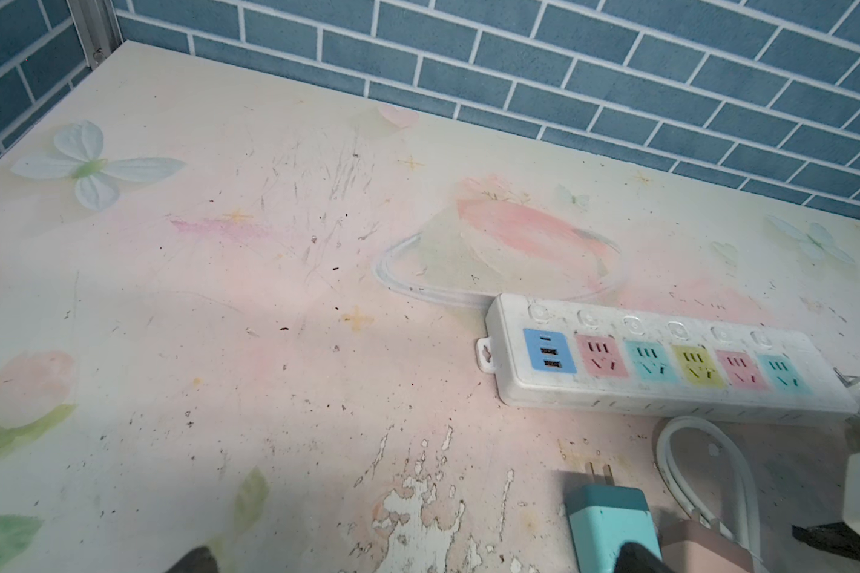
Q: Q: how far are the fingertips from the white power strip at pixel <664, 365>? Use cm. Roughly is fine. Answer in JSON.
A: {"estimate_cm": 28}
